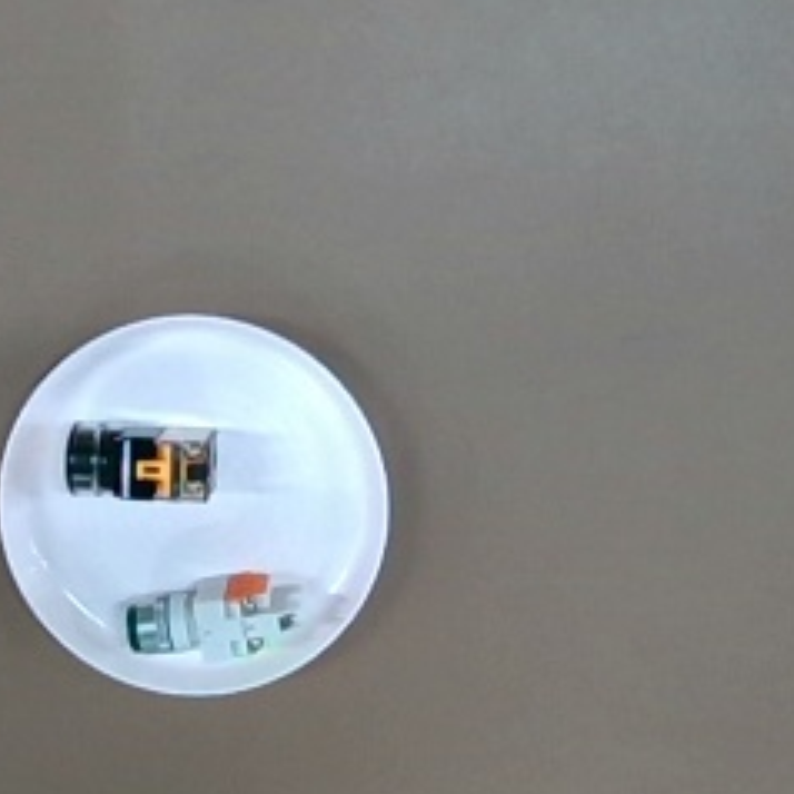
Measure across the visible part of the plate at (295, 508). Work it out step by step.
Real span ~ 18.1 cm
Opposite edges: (193, 318), (193, 695)
Span in the image = 695 - 318 = 377 px
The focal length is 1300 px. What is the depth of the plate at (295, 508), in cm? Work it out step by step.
Distance = focal length * real span / span in the image = 1300 * 18.1 / 377 = 62.4 cm
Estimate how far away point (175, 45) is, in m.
0.594
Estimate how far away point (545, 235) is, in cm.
60.3
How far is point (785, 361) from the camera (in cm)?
61.0
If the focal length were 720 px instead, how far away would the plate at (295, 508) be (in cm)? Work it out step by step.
Distance = focal length * real span / span in the image = 720 * 18.1 / 377 = 34.6 cm
